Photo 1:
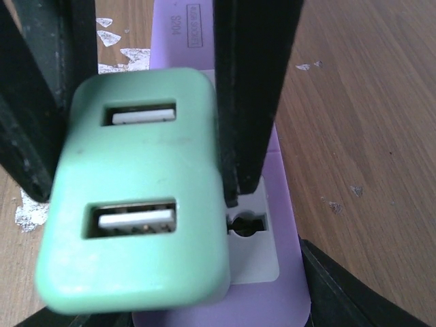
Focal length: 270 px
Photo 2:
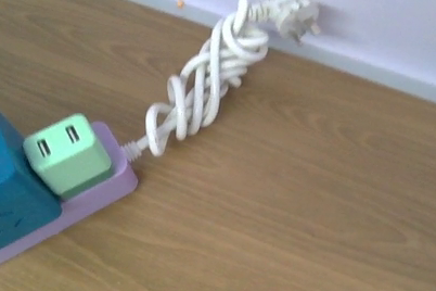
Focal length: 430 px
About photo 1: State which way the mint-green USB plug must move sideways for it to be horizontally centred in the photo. right
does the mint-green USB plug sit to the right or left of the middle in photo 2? left
